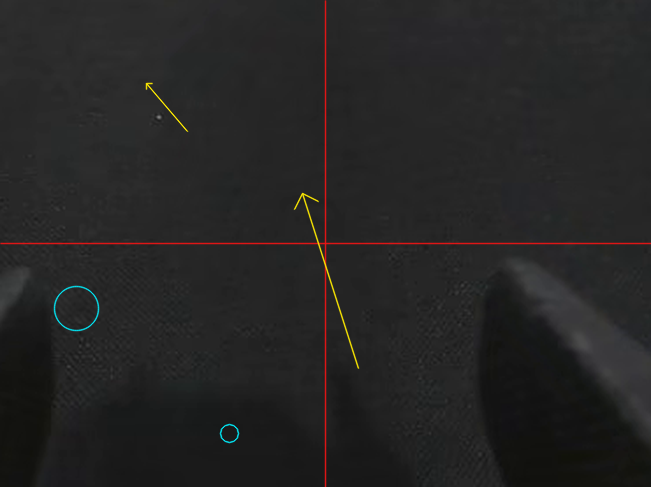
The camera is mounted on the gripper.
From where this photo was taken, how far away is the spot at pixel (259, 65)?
32.3 cm
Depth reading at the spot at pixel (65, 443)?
25.2 cm
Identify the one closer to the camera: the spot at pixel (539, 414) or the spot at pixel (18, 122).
The spot at pixel (539, 414)
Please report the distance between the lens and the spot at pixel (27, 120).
30.7 cm
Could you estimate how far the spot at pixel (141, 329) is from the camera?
27.0 cm
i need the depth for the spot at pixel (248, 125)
30.9 cm
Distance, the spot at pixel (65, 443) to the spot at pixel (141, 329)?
3.9 cm
